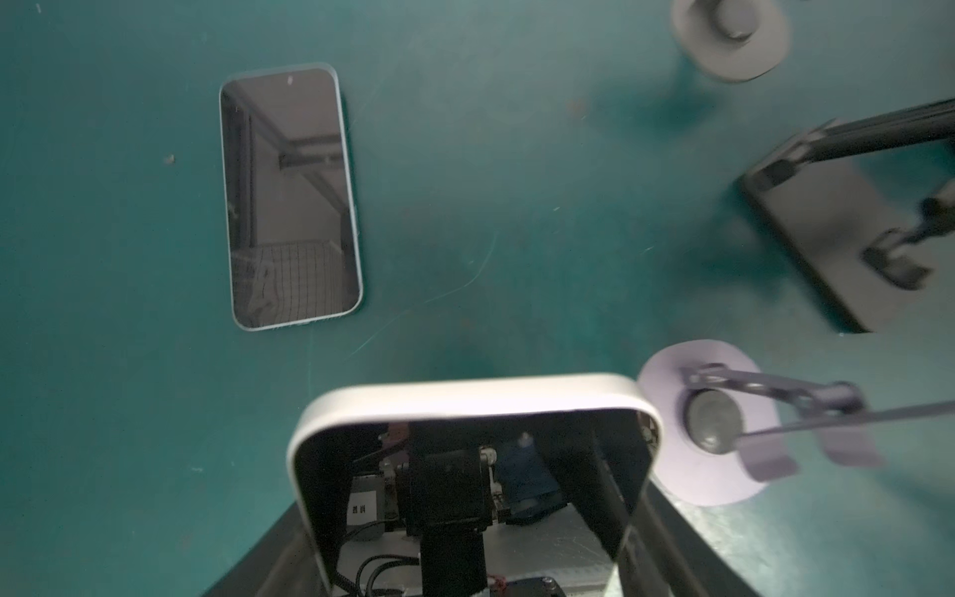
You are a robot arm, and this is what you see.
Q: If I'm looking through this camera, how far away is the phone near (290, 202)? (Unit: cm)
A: 19.9 cm
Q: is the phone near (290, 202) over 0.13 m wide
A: no
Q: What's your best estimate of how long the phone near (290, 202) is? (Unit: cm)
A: 15.0 cm
